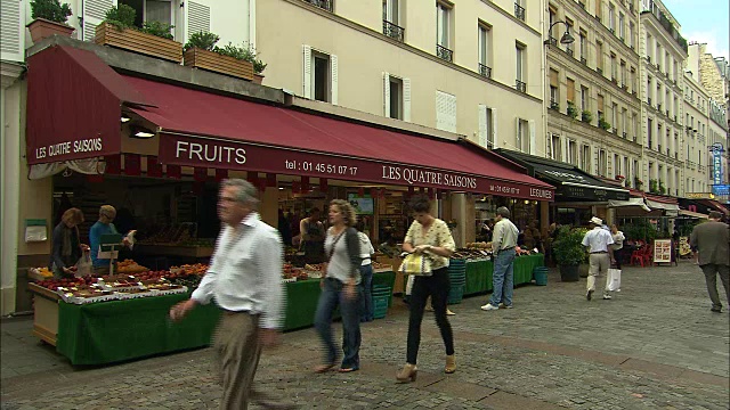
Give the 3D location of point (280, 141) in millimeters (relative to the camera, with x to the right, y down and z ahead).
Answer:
(-1186, -883, 7836)

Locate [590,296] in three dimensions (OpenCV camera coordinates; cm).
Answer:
(426, 173, 1061)

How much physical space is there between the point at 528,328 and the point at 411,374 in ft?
10.6

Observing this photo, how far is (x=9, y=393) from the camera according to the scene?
16.0 feet

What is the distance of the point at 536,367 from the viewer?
5609mm

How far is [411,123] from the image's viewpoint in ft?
46.4

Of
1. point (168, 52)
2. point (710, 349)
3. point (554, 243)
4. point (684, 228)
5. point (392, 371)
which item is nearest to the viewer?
point (392, 371)

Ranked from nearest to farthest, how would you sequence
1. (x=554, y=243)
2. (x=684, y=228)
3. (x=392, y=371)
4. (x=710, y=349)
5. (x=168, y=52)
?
(x=392, y=371), (x=710, y=349), (x=168, y=52), (x=554, y=243), (x=684, y=228)

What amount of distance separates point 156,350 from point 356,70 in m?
8.69

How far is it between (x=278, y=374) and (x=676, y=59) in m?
45.0

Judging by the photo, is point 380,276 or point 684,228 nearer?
point 380,276

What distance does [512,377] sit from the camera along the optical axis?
5.24 m

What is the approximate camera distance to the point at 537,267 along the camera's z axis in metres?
13.4

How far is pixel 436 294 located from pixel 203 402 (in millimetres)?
2221

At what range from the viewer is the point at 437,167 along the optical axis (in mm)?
10461

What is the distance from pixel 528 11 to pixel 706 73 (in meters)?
51.3

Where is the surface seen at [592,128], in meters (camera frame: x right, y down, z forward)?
(10.41, -3.52, 25.69)

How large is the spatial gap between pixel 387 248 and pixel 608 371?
653cm

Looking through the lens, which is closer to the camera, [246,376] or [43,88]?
[246,376]

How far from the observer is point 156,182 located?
1177 cm

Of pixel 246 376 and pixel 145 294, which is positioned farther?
pixel 145 294

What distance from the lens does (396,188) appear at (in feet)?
45.2

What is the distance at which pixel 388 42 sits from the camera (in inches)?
551
